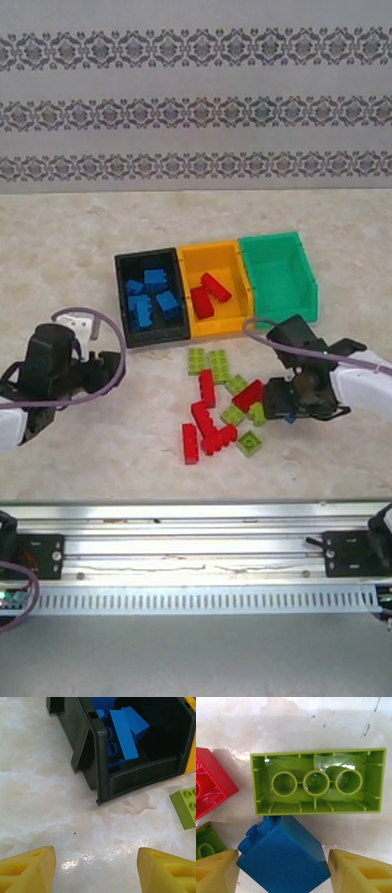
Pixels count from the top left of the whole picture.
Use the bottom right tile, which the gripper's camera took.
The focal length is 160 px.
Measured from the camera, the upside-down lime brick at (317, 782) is 10 cm away.
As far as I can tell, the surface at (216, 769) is 9 cm from the camera.
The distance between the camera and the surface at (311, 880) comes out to 8 cm.
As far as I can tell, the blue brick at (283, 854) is 8 cm from the camera.
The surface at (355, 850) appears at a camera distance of 11 cm.
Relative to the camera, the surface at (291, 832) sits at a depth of 8 cm.
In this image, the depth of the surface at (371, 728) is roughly 10 cm.
